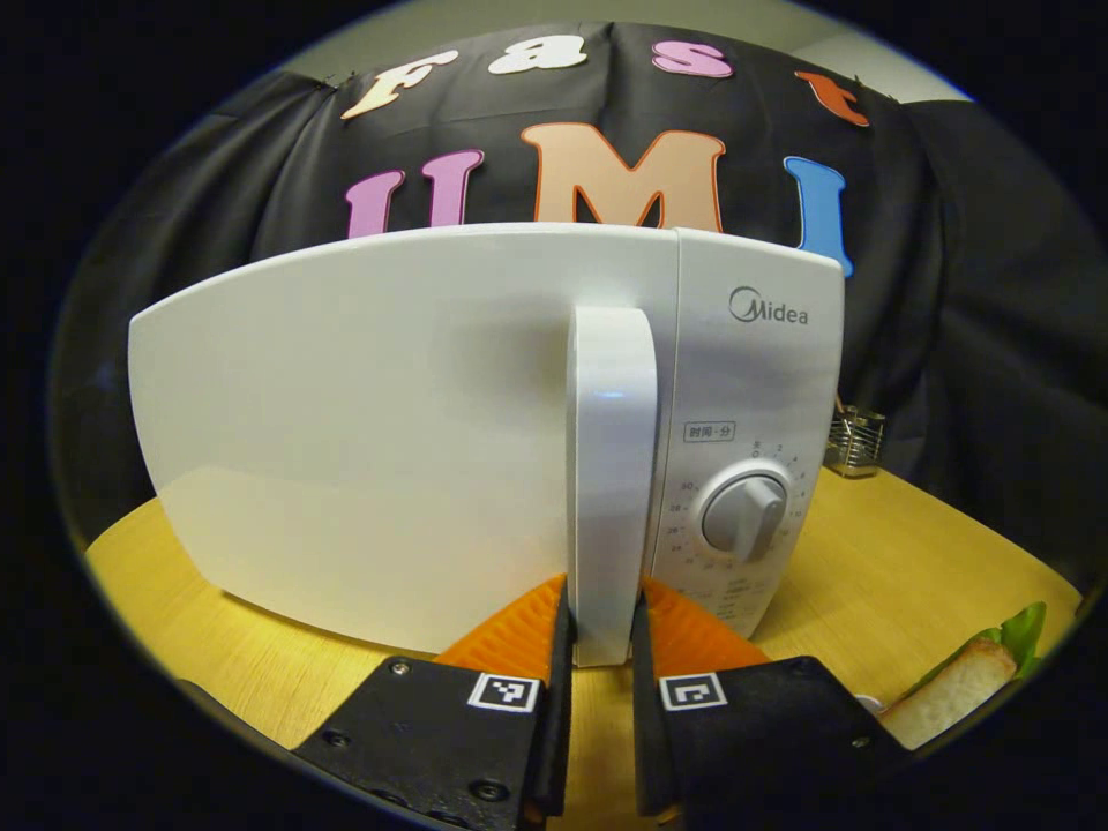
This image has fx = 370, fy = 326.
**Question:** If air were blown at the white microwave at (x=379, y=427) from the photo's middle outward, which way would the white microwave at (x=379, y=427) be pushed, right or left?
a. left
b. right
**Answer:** a

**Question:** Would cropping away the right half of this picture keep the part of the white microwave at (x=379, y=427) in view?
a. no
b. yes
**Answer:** b

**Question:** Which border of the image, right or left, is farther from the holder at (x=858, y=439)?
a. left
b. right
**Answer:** a

